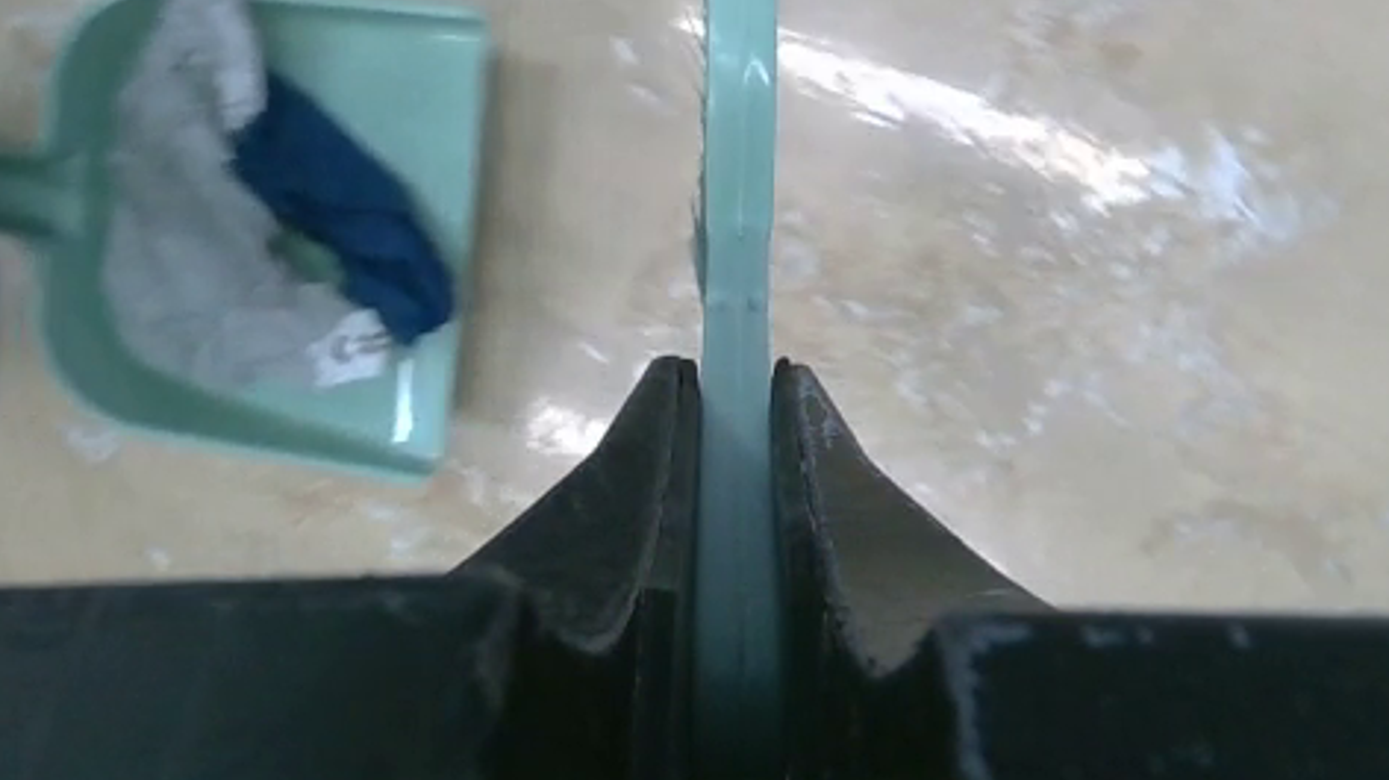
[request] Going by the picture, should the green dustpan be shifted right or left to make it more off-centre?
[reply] Left.
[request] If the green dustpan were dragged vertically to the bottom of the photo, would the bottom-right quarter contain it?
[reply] No.
